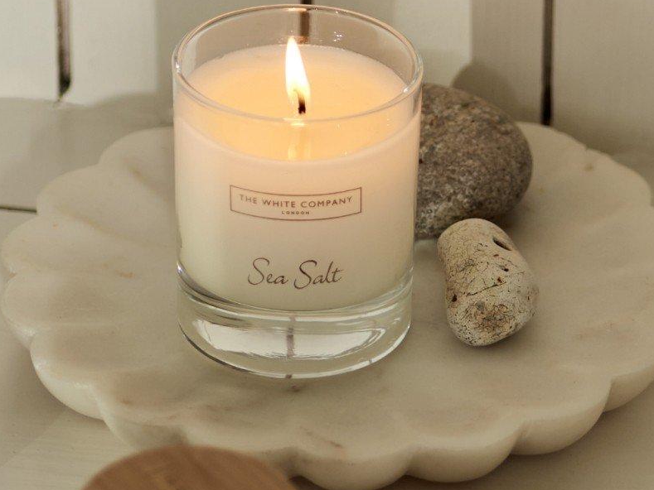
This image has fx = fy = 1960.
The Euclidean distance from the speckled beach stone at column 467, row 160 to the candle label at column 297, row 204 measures 108 mm.
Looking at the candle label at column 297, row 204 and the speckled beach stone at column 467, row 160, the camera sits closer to the candle label.
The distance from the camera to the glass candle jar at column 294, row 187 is 553 mm.
